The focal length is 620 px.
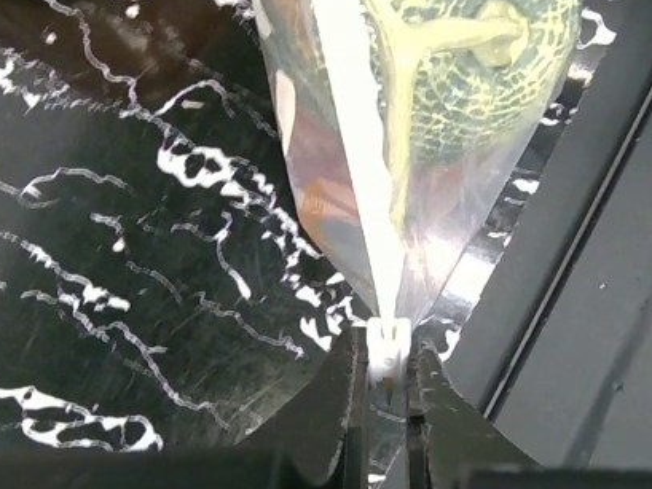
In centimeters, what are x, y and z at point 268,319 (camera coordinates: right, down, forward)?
(-3.2, 4.3, 36.1)

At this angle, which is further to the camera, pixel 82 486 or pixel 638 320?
pixel 638 320

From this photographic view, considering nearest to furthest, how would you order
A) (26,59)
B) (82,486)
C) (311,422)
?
(82,486) < (311,422) < (26,59)

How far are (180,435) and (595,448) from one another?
0.239 meters

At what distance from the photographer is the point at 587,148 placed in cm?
36.1

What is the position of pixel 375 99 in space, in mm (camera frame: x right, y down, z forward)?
(11, -30, 132)

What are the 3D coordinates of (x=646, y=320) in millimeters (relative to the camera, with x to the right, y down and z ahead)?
(190, 45, 348)

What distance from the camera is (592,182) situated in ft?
1.178

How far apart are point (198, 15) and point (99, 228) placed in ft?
0.448

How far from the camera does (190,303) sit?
36.4cm

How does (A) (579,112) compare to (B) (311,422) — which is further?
(A) (579,112)

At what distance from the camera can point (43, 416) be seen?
36.2cm

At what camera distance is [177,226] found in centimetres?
36.8

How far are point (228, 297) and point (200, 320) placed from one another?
2.1cm

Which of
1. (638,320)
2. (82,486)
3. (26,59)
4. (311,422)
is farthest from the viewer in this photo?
(26,59)

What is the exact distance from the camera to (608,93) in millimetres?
363

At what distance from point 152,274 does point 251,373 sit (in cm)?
7.9

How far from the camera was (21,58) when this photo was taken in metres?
0.380

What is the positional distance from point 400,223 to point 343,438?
0.194 ft

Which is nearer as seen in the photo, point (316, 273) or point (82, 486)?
point (82, 486)

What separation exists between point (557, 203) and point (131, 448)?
283 millimetres

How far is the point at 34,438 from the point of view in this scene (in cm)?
36.1

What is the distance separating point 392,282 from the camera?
0.132 meters
